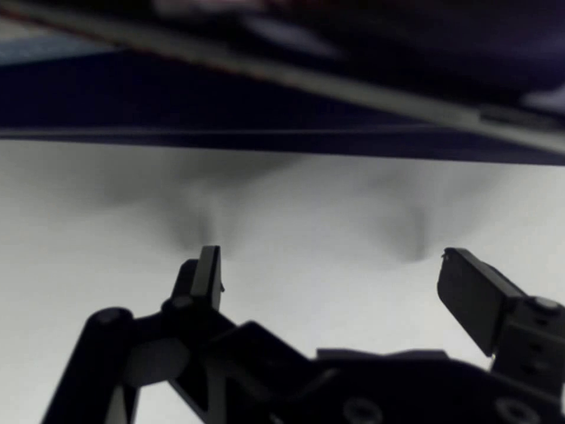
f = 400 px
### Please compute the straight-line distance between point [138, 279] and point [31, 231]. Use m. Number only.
0.047

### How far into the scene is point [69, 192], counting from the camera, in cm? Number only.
15.3

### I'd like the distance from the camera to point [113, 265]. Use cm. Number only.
16.2

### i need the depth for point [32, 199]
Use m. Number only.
0.152

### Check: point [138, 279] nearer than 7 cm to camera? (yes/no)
no

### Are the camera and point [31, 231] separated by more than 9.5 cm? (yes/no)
yes

